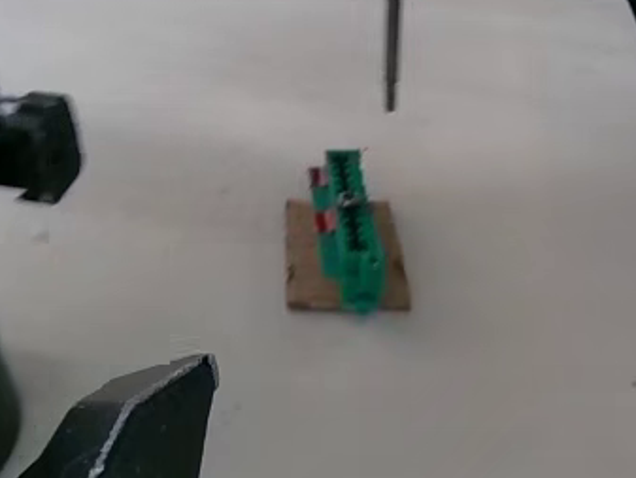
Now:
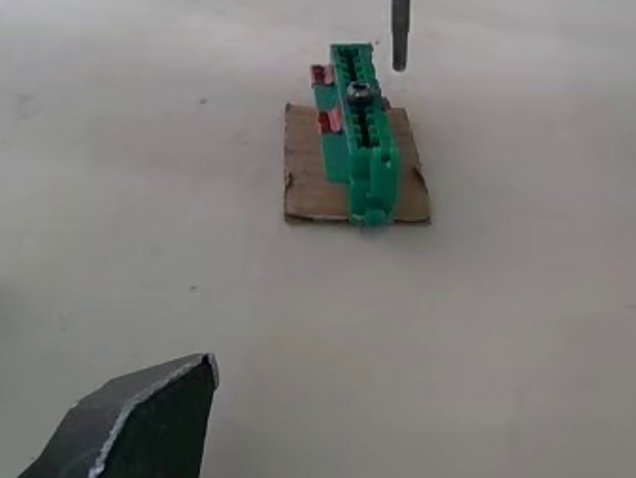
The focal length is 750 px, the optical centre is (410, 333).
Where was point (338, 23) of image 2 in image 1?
[334, 124]
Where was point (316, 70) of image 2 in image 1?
[312, 172]
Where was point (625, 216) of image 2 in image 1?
[577, 300]
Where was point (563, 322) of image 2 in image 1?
[518, 397]
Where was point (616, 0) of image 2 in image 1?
[584, 89]
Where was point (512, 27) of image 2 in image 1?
[489, 118]
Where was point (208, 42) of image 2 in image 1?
[222, 136]
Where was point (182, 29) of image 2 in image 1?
[199, 123]
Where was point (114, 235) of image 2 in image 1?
[145, 320]
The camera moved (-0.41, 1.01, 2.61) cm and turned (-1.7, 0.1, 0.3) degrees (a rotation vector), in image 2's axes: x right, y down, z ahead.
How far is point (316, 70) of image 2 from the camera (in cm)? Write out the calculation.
Same point in image 1: (312, 172)
Lens distortion: small
With the camera's turn undone = (312, 172) rotated by (1.7, -0.1, -0.3) degrees = (309, 149)
Disparity in y = 149 - 70 = 79 px
Pixels from centre = 149 - 333 = -184 px
Depth = (focal length × move down - pixels from centre × move ahead) / disparity = (750 × 1.01 - (-184) × 2.61) / 79 = (757.5 - (-480.24)) / 79 = 1237.74 / 79 = 15.7 cm
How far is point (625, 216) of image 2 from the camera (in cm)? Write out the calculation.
Same point in image 1: (577, 300)
Lens distortion: small
With the camera's turn undone = (577, 300) rotated by (1.7, -0.1, -0.3) degrees = (576, 277)
Disparity in y = 277 - 216 = 61 px
Pixels from centre = 277 - 333 = -56 px
Depth = (focal length × move down - pixels from centre × move ahead) / disparity = (750 × 1.01 - (-56) × 2.61) / 61 = (757.5 - (-146.16)) / 61 = 903.66 / 61 = 14.8 cm
